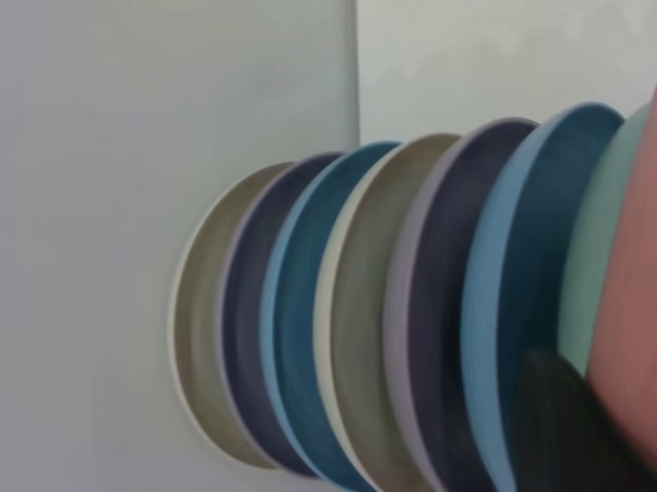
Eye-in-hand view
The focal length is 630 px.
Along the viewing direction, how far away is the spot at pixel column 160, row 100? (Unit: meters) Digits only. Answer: 0.441
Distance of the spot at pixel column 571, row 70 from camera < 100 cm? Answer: Yes
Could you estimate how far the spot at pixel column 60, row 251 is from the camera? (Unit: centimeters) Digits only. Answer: 39.8
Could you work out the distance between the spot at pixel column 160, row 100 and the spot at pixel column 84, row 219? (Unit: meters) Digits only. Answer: 0.100
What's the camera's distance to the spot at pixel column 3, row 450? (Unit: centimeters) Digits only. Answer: 37.7
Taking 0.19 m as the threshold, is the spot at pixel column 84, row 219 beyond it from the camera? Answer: Yes
